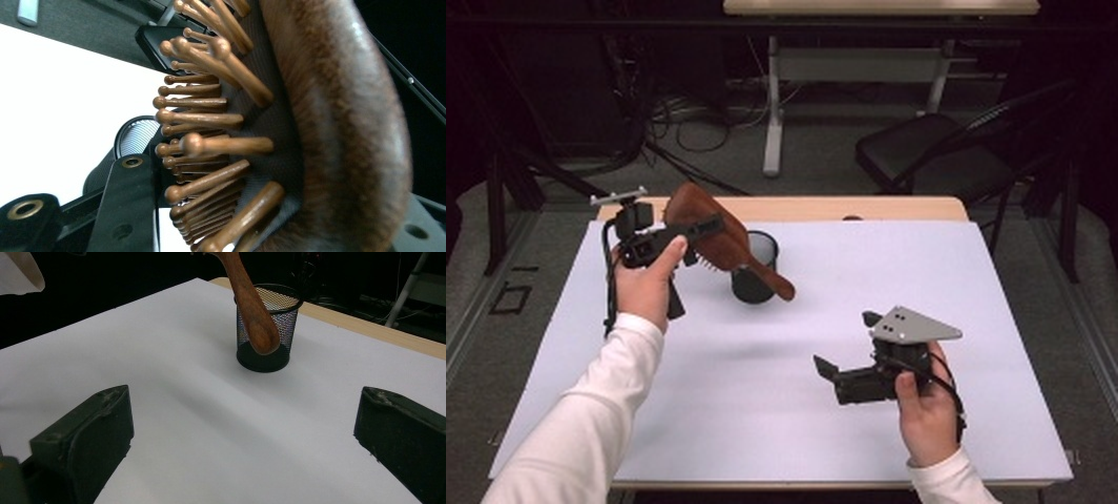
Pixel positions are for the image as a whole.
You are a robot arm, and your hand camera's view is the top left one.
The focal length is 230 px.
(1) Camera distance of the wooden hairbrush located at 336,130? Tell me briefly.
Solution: Approximately 0.047 metres.
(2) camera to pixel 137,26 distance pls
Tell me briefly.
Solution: Approximately 1.638 metres.
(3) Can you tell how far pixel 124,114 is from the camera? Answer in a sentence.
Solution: That's 0.341 metres.
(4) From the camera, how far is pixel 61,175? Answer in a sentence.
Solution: That's 0.239 metres.
